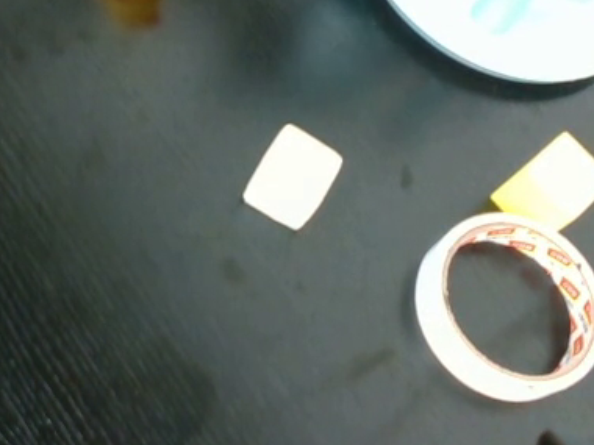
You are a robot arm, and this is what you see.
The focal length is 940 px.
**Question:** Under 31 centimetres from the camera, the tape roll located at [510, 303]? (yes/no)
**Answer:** No.

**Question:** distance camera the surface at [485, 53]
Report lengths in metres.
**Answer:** About 0.559 metres.

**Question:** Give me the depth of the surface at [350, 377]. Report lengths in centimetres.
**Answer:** The depth is 45.2 centimetres.

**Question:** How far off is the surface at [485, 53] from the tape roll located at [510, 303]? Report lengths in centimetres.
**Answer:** Roughly 15.3 centimetres.

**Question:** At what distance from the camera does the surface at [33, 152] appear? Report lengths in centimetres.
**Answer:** Depth: 44.5 centimetres.

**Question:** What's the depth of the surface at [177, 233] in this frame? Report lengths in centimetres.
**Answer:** Depth: 45.2 centimetres.

